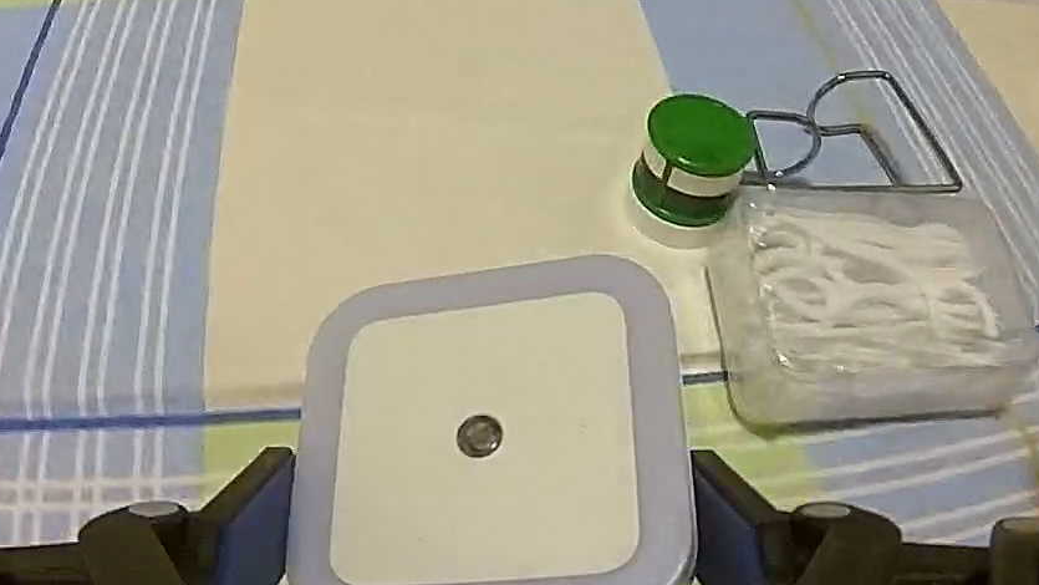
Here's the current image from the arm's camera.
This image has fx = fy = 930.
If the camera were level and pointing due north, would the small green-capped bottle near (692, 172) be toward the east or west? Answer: east
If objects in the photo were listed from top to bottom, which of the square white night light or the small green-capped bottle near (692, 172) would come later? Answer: the square white night light
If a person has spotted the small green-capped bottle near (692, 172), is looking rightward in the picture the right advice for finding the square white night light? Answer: no
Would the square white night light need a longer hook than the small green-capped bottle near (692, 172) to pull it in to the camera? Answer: no
